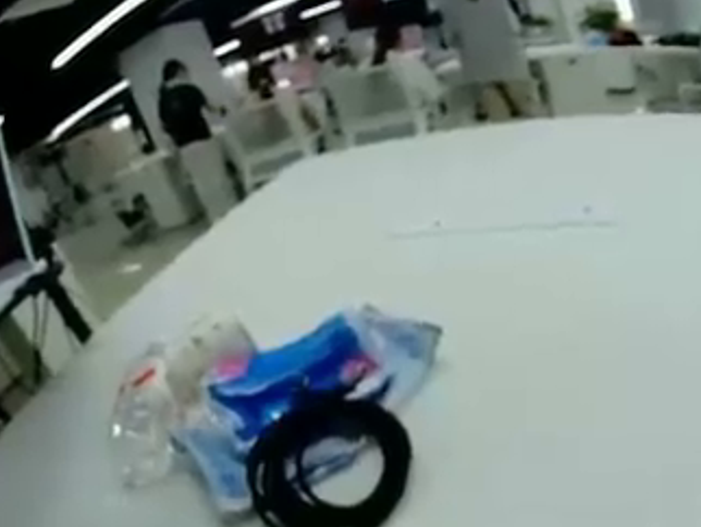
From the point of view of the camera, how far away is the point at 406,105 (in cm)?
263.0

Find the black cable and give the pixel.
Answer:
[329,471]

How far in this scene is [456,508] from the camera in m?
0.239

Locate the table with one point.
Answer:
(675, 347)

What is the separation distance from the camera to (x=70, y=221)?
4.102 metres

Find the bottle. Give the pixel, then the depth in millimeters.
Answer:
[149,419], 362 millimeters

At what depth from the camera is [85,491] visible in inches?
13.09

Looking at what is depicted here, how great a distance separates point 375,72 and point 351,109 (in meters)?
0.292

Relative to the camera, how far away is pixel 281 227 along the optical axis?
0.785 meters

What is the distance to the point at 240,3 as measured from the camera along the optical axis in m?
4.045

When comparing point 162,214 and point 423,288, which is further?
point 162,214

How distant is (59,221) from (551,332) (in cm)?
487.9

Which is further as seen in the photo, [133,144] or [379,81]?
[133,144]

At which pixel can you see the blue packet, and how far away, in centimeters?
(305, 371), 34.8 centimeters

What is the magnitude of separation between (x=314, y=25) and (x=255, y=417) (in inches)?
142.16

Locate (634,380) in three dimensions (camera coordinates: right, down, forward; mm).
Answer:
(207, 73, 280)

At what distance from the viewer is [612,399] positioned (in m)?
0.272

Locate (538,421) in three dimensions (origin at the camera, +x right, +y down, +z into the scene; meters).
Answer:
(0.129, 0.100, 0.279)

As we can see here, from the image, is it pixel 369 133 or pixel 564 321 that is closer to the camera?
pixel 564 321

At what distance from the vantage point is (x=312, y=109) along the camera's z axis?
2986mm

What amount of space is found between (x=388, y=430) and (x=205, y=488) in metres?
0.148
